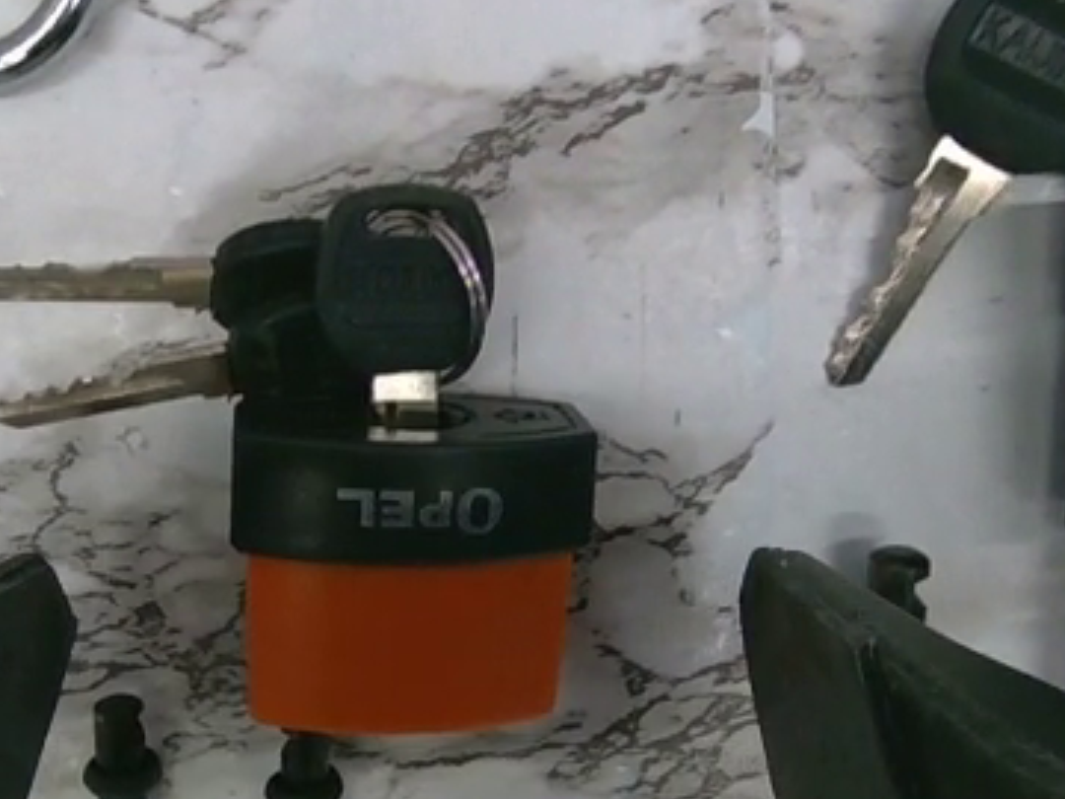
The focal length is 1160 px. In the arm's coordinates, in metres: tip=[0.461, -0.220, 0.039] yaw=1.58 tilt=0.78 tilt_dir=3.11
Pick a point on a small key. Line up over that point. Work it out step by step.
Small key: pixel (1054, 75)
Going straight down, the gripper lands at: (401, 576)
Error right in the image ≈ 0.085 m
Error up in the image ≈ 0.064 m
Image right, in the arm's axes = (cos(yaw), sin(yaw)) = (cos(1.58), sin(1.58)) = (-0.009, 1.000)
Image up, in the arm's axes = (-sin(yaw), cos(yaw)) = (-1.000, -0.009)
Move = error right × image right + error up × image up = 0.085 × (-0.009, 1.000) + 0.064 × (-1.000, -0.009) = (-0.065, 0.084) m
New position = tip + move = (0.461, -0.220) + (-0.065, 0.084) = (0.396, -0.136) m
Distance to move = √((-0.065)² + 0.084²) = 0.106 m
Already lined up (within 0.02 m)? 0.106 ≥ 0.02, so no
